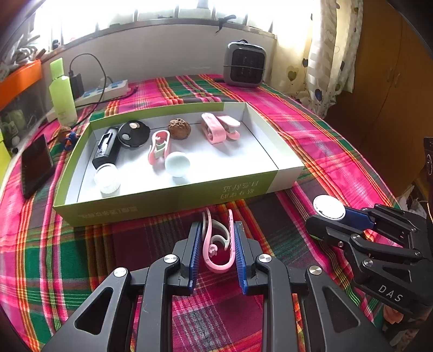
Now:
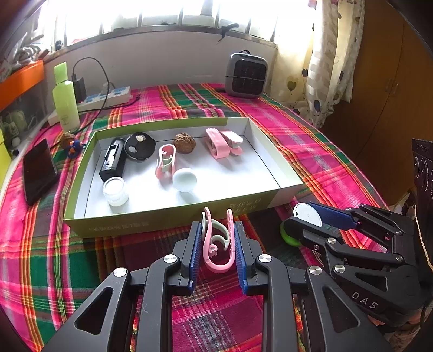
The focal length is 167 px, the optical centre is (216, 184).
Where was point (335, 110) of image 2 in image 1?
[337, 101]
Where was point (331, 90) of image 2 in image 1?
[332, 80]
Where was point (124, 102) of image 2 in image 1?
[122, 95]
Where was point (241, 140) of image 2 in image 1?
[238, 124]
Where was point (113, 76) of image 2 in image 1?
[110, 70]
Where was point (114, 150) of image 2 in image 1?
[107, 138]
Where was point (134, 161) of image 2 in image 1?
[127, 149]
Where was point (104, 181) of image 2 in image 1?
[96, 168]
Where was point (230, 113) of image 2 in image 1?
[228, 100]
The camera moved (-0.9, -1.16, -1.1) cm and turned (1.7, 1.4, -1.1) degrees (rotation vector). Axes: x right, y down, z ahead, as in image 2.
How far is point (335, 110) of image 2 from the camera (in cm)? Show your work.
In image 1: (337, 101)
Lens distortion: too large to triangulate
Estimated depth ≈ 76.4 cm
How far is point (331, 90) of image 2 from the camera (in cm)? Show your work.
In image 1: (332, 80)
Lens distortion: too large to triangulate
Estimated depth ≈ 63.4 cm
